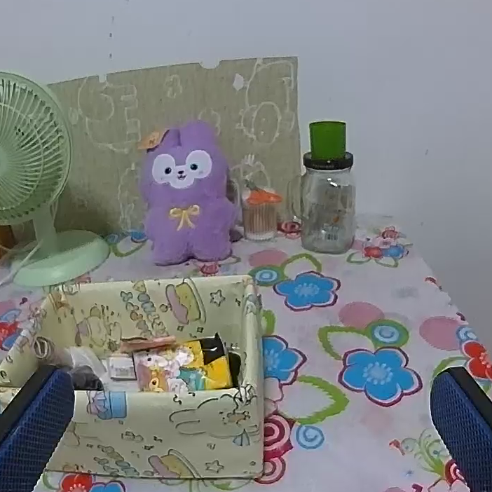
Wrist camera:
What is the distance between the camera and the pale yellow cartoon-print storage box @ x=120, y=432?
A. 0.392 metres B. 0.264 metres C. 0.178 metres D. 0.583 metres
B
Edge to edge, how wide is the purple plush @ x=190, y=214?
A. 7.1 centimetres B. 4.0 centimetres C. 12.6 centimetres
C
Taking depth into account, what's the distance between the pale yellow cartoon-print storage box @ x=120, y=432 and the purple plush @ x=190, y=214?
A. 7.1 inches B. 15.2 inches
B
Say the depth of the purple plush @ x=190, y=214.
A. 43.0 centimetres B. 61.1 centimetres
B
